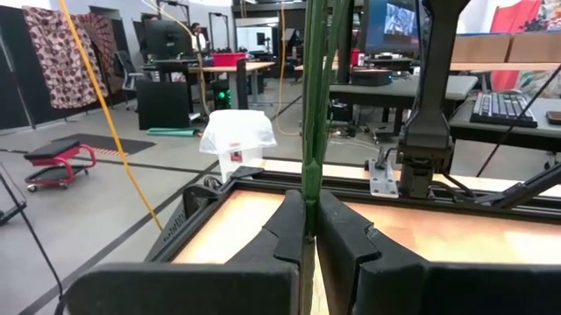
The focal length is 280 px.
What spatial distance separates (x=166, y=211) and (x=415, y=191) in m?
2.005

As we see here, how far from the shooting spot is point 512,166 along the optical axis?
261.5cm

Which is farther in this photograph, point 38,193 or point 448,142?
point 38,193

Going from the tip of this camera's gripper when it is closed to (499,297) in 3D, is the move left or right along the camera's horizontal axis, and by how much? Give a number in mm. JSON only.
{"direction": "right", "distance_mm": 16}

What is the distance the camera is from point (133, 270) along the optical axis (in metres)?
0.035

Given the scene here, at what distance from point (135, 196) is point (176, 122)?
182.0 centimetres

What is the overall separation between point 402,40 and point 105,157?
130.10 inches

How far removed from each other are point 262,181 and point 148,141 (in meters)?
3.562

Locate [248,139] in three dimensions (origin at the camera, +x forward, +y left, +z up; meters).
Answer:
(2.300, 0.277, 0.169)

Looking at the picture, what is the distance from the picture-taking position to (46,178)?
98.14 inches

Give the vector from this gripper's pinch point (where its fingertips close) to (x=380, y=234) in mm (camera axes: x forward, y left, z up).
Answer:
(-39, -14, 0)

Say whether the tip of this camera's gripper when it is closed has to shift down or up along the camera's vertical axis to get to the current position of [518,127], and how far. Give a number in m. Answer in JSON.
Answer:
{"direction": "up", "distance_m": 0.111}

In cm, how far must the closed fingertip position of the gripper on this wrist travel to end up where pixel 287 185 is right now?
48.3

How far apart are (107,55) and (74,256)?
16.483 ft

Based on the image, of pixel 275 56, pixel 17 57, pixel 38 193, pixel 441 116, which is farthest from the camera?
pixel 275 56

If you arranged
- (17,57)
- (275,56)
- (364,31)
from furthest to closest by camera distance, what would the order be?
(275,56), (17,57), (364,31)

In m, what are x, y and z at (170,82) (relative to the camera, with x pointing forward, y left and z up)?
(3.771, 1.497, 1.038)

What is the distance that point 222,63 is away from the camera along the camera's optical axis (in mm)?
4289

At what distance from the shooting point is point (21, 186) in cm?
255.1

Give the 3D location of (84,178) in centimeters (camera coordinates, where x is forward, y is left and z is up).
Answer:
(269.8, 190.1, -17.0)

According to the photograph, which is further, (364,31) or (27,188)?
(27,188)

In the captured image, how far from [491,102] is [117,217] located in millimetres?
2303

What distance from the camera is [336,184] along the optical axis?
601 mm

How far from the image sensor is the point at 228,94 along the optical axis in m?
4.648

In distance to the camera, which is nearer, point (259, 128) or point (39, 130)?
point (259, 128)

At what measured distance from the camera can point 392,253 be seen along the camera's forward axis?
62 mm

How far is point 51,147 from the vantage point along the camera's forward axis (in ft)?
8.456
